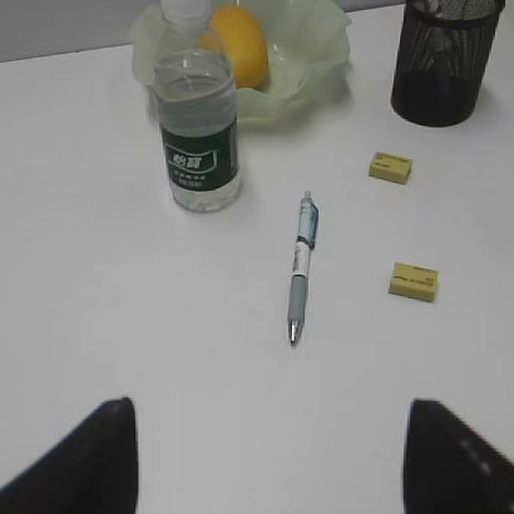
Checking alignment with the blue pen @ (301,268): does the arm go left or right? right
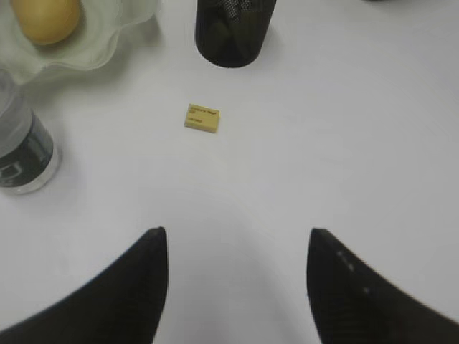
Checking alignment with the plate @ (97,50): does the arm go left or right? left
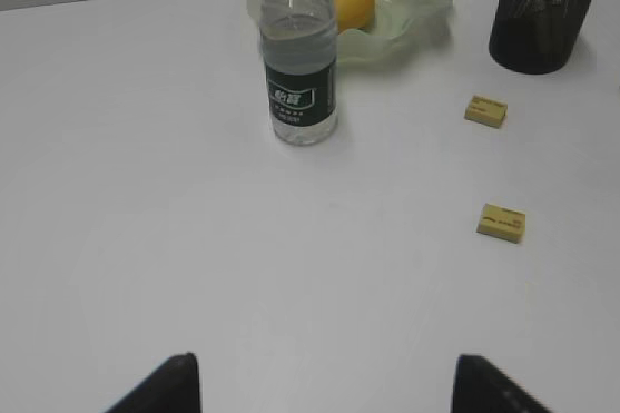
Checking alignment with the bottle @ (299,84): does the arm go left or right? left
